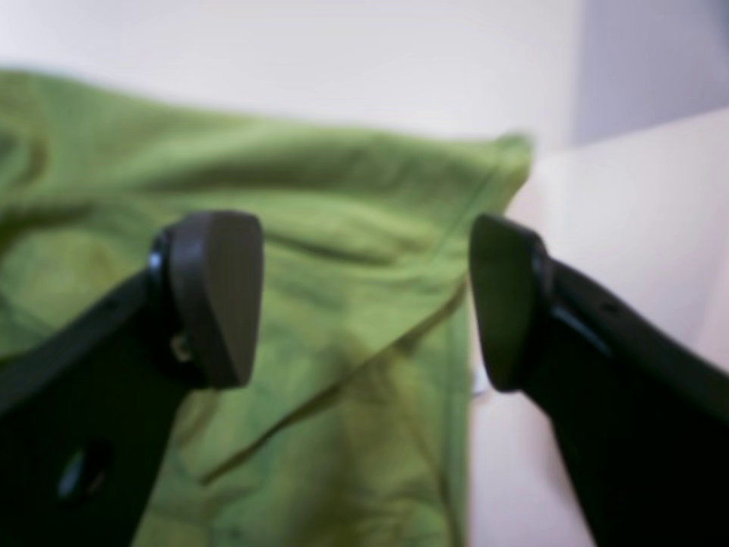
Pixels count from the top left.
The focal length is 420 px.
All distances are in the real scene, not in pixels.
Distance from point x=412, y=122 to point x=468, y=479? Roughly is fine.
167 mm

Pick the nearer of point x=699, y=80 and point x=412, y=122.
point x=412, y=122

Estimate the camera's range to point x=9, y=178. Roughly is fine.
156 mm

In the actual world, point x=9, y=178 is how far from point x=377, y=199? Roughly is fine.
144 mm

